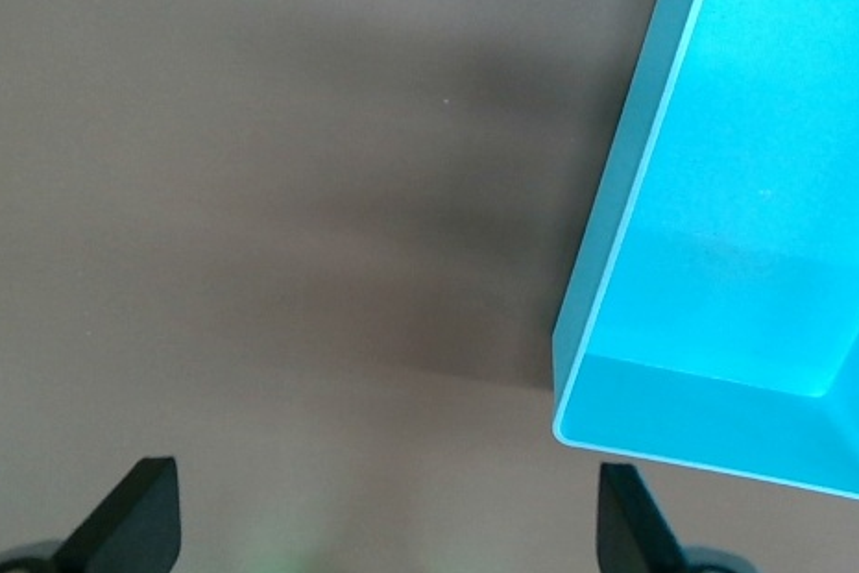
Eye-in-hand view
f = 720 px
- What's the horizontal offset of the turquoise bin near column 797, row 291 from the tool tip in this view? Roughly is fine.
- I'd say 11 inches to the right.
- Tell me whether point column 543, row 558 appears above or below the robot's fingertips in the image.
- Point column 543, row 558 appears below the robot's fingertips in the image.
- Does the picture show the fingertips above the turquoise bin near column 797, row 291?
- No.
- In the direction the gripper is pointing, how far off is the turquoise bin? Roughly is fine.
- Approximately 14 inches.
